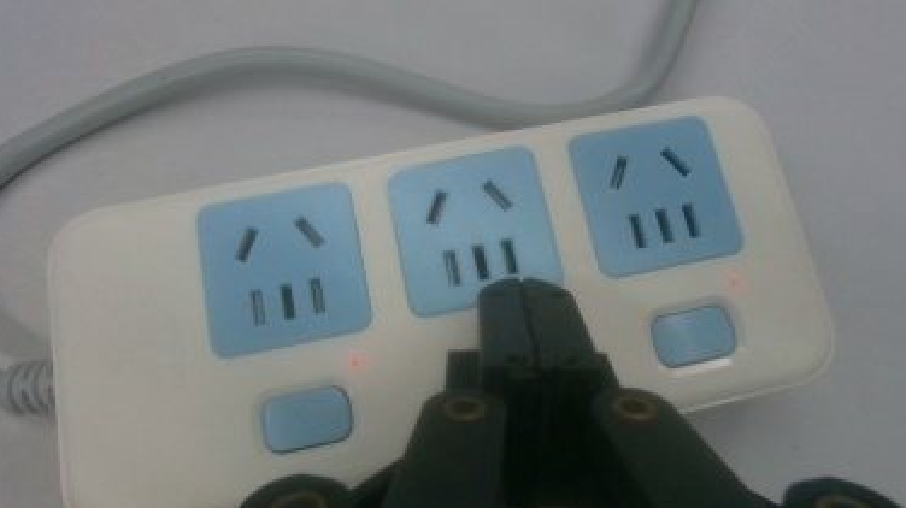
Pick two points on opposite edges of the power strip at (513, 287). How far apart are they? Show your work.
True size ≈ 16.2 cm
Endpoints: (58, 385), (798, 226)
Size in the image = √((798 - 58)² + (385 - 226)²) = 757 px
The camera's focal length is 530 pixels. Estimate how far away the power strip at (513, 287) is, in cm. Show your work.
Distance from the camera = focal length · true size / size in the image = 530 · 16.2 / 757 = 11.3 cm
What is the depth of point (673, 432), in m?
0.066
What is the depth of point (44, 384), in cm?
11.4
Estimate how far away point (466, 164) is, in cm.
11.8
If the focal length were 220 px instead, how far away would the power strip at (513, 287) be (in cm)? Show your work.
Distance from the camera = focal length · true size / size in the image = 220 · 16.2 / 757 = 4.7 cm
